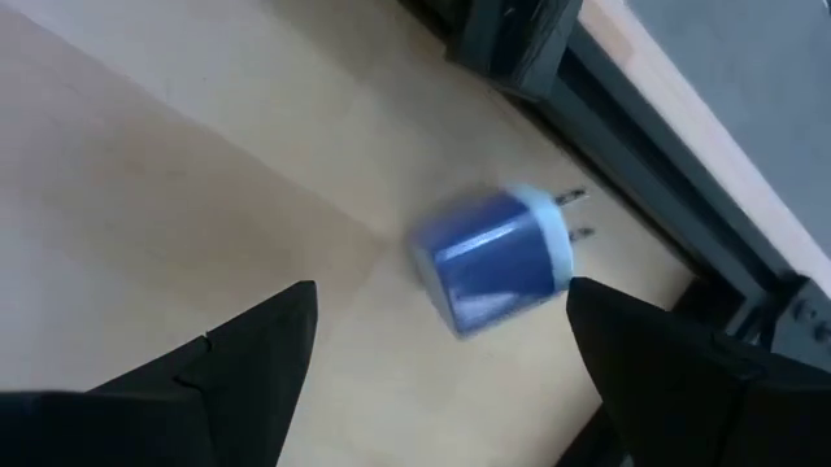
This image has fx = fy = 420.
how far to strafe and how far to raise or lower to aim at the blue plug-in charger at <494, 257>
(in centimeters) Number only. Count left and down as positive. (-0.9, -1.3)
